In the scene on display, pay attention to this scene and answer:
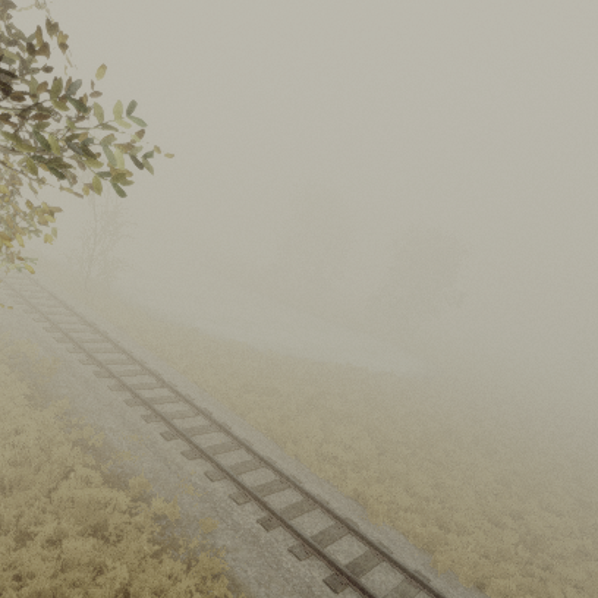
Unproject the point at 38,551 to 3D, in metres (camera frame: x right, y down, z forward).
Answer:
(-4.75, 4.62, 8.08)

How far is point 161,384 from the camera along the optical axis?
1586cm

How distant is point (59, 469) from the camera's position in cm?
1037

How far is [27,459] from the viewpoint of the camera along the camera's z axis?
35.4 ft

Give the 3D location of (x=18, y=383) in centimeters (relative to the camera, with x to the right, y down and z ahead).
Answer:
(-809, 245, 1306)

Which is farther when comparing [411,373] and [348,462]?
[411,373]

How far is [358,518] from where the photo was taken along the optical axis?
12.3 meters

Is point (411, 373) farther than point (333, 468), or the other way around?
point (411, 373)

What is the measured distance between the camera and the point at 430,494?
15.5 metres

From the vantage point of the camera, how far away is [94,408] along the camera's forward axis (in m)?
13.3

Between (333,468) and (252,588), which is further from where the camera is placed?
(333,468)

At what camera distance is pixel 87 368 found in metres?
15.3

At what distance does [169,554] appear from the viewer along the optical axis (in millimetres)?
8860

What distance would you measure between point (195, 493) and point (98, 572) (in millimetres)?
2773

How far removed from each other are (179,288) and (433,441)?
2426 centimetres

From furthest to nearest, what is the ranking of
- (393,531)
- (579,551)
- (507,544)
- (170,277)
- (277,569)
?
1. (170,277)
2. (579,551)
3. (507,544)
4. (393,531)
5. (277,569)

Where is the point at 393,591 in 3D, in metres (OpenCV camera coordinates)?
(1.99, 6.21, 9.60)

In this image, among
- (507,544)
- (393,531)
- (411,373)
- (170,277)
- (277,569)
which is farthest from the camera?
(170,277)

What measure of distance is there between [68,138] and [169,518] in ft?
29.7
